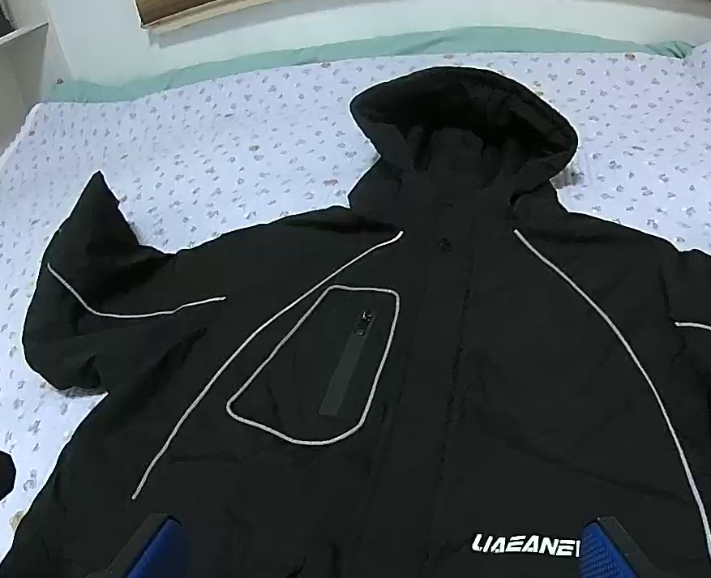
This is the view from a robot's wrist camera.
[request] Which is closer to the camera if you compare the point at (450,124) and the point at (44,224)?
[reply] point at (450,124)
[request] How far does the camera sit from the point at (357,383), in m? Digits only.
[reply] 0.370
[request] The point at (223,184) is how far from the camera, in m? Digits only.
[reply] 0.692
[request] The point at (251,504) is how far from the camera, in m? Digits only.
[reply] 0.297
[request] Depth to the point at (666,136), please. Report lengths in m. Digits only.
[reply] 0.598
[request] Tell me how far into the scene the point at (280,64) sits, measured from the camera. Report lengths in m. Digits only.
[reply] 0.983
